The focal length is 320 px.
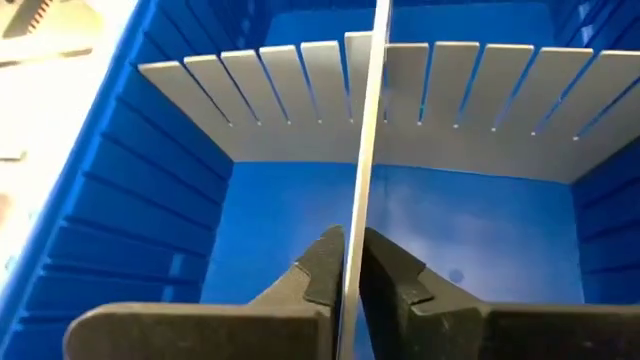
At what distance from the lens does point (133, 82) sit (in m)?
0.251

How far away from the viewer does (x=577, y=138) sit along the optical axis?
25.2cm

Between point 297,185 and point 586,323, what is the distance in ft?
1.028

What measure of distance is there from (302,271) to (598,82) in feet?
0.790

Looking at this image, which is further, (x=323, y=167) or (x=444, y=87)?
(x=323, y=167)

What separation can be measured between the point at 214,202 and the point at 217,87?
131mm

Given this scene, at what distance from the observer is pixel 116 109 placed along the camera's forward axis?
0.782ft

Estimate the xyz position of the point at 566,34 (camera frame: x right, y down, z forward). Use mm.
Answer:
(256, -155, 335)

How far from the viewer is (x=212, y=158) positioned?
1.109 ft

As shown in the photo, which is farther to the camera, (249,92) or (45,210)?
(249,92)

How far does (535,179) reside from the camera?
0.304 metres

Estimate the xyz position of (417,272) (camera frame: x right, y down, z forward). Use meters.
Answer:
(0.021, 0.020, 0.070)

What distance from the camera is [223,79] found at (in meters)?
0.253

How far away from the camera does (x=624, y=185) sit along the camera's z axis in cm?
23.7

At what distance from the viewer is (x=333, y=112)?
10.64 inches

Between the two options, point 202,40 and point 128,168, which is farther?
point 202,40

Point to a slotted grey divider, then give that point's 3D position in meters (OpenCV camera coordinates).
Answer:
[401,110], at (0.064, -0.058, 0.262)

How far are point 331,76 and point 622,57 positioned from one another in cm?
17.4
